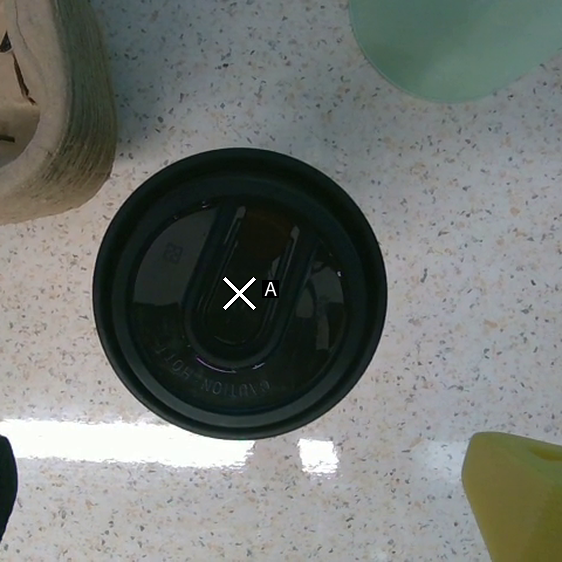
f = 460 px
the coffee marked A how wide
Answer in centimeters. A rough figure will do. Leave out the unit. 9
